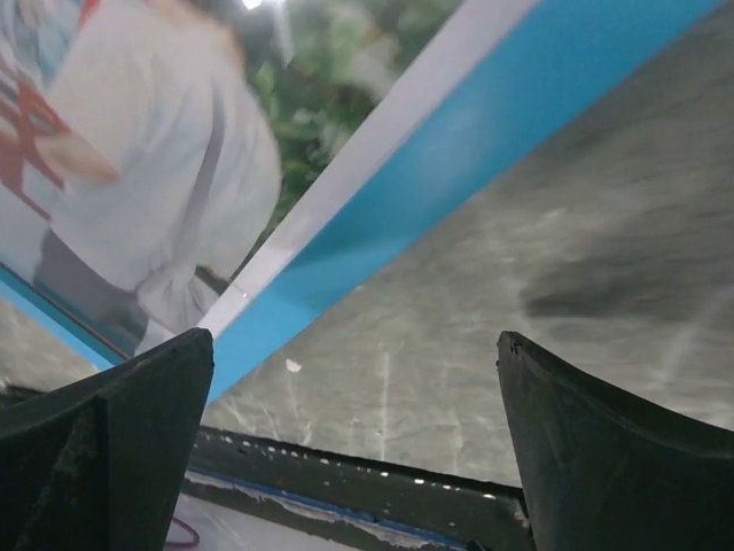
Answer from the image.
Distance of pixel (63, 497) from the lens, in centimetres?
about 7.7 centimetres
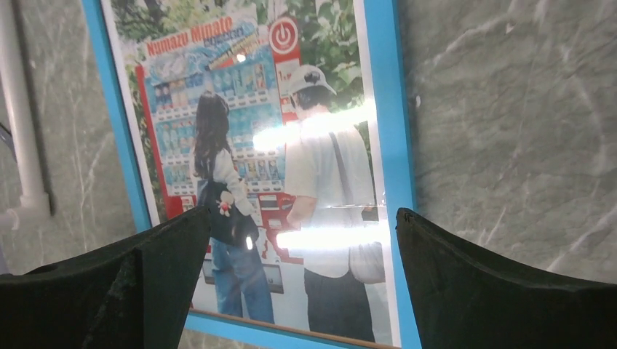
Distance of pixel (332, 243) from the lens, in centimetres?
about 28.1 centimetres
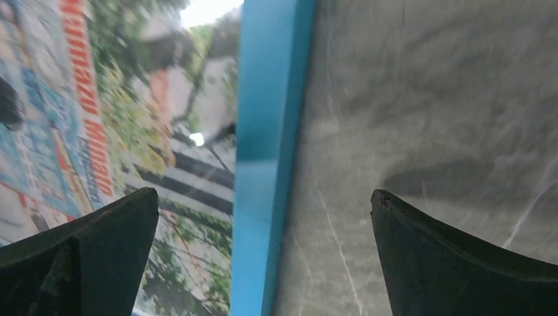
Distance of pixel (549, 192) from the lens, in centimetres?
about 13.0 centimetres
